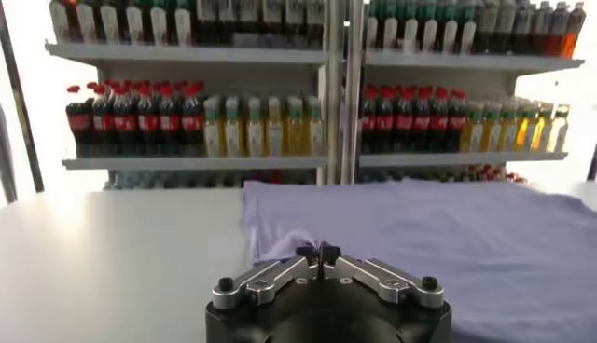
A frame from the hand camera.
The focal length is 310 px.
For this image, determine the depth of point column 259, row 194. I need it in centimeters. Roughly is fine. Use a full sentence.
Along the camera's viewing axis, point column 259, row 194 is 53 cm out.
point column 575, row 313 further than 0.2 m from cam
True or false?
true
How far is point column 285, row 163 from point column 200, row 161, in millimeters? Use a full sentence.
The distance from point column 285, row 163 to point column 200, row 161 is 292 mm.
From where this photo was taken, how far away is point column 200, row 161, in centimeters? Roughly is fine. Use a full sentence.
In camera coordinates, point column 200, row 161 has a depth of 104 cm.
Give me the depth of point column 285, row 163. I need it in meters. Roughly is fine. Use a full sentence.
Point column 285, row 163 lies at roughly 1.08 m from the camera.
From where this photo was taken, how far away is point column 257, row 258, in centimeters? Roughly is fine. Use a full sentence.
The estimated depth of point column 257, row 258 from the camera is 34 cm.
